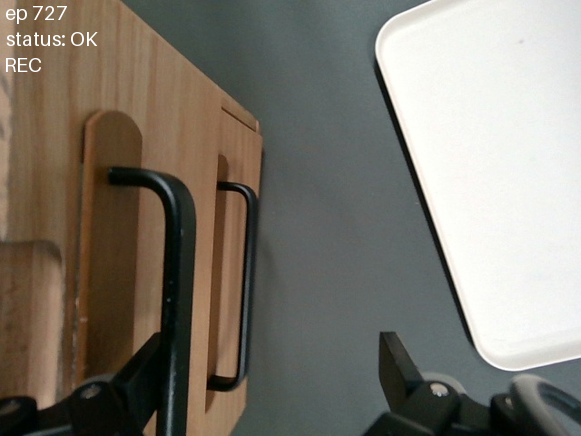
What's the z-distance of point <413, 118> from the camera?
Its depth is about 14.6 inches.
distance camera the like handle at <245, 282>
Looks like 11.2 inches.
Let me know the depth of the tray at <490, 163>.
Somewhere near 14.1 inches.
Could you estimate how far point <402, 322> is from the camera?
Depth: 15.1 inches.
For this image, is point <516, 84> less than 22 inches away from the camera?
Yes.
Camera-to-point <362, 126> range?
That's 15.1 inches.
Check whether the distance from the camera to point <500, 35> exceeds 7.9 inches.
Yes.
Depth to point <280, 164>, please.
Estimated at 15.8 inches.
